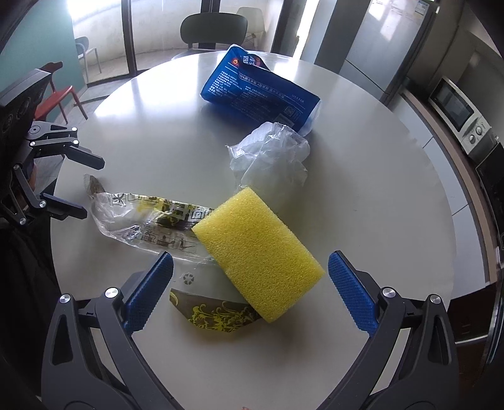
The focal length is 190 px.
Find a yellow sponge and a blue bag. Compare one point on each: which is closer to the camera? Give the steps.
Yellow sponge: at (263, 258), depth: about 13.3 cm
Blue bag: at (242, 83), depth: about 24.1 cm
Compare the depths: 13.3 < 24.1
Closer: yellow sponge
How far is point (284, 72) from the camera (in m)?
0.396
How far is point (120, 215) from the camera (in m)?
0.167
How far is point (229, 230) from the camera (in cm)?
14.2
